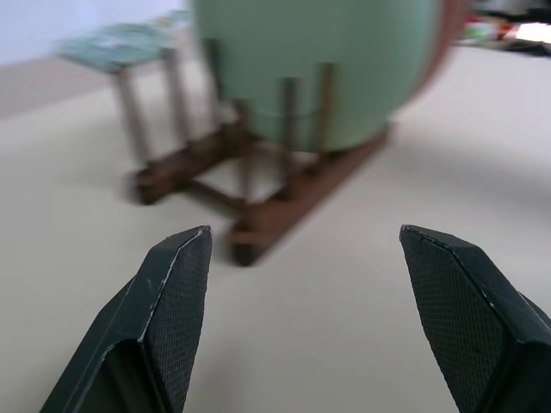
> How far away does the spot at (162,292) sit from the point where this was shot?
The camera is 2.6 inches from the spot at (162,292).
> How far does the spot at (342,123) sit from the rack seen at (274,210)?
Somewhere around 3.1 inches.
> the depth at the spot at (430,47)?
8.2 inches from the camera.
